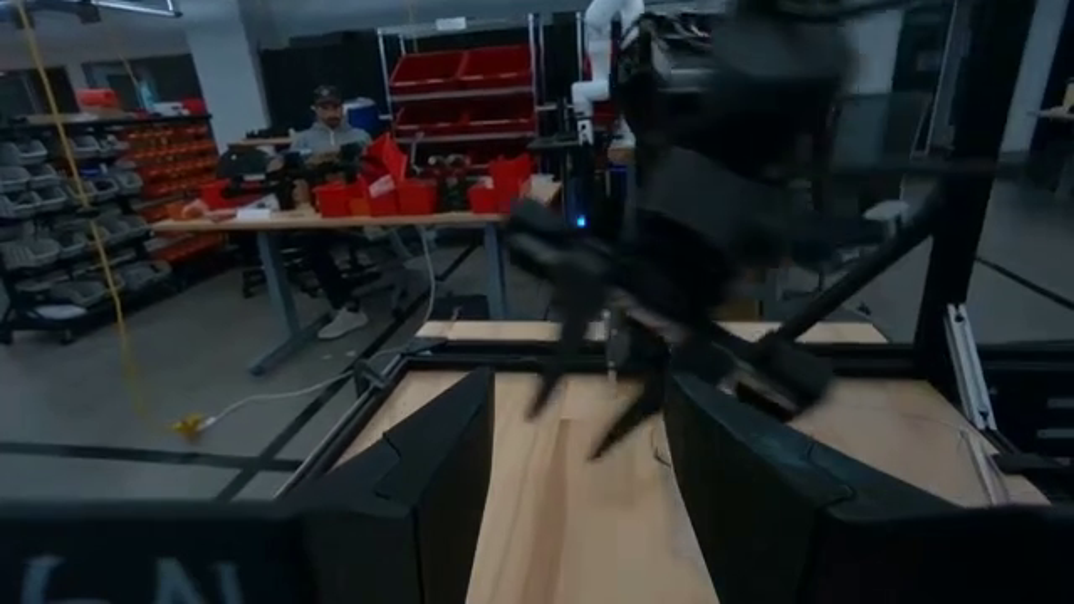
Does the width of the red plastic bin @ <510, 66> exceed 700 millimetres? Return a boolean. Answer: False
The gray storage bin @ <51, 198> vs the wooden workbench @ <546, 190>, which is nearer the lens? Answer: wooden workbench
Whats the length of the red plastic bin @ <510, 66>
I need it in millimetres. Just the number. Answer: 542
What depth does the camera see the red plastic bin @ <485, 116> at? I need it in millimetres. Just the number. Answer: 4159
